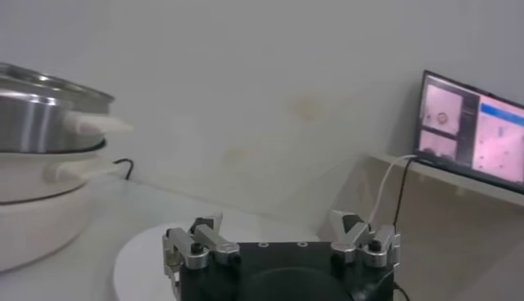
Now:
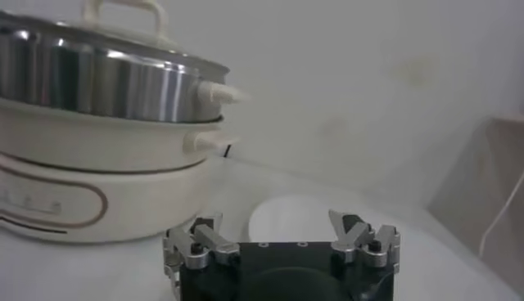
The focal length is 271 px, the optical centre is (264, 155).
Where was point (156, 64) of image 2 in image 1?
[19, 96]
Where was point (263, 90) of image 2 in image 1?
[171, 115]
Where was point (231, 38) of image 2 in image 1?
[142, 62]
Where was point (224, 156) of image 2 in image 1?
[126, 178]
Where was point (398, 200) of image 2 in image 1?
[290, 226]
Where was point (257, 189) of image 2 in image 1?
[150, 214]
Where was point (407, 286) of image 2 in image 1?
out of view
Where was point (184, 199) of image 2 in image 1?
[50, 227]
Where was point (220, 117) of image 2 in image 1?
[104, 145]
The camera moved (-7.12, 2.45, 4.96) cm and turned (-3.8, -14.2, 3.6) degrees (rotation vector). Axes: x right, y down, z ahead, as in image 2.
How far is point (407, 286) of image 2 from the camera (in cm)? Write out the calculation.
Same point in image 1: out of view, so can't triangulate
Estimated depth: about 33.6 cm
